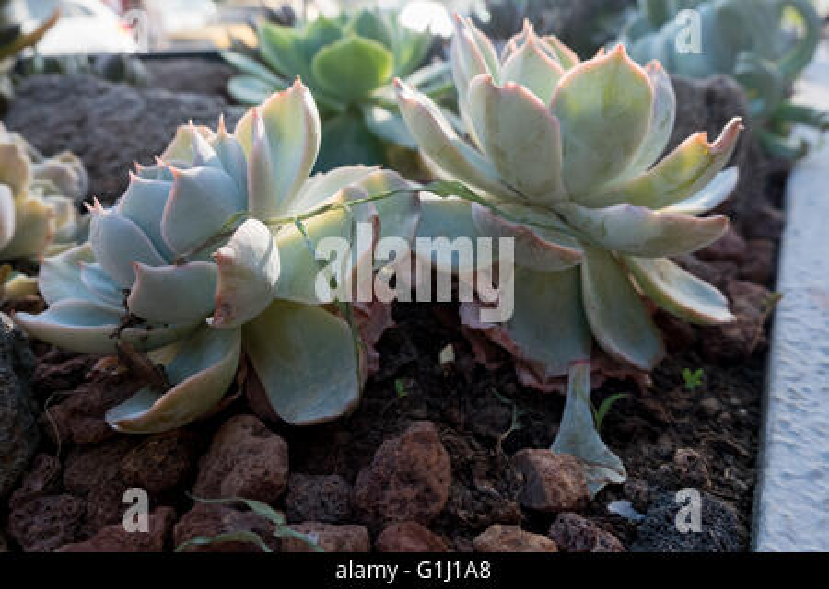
1. How wide is the echeveria rosette located at (575, 207) where the fingers would close on it, in cm?
11.7
2. Pick the larger object: the thick fleshy leaf located at (93, 328) or the red lava rock located at (129, 538).
thick fleshy leaf
3. Need to know how long the echeveria rosette located at (575, 207) is before moving on. Give it in cm.
16.9
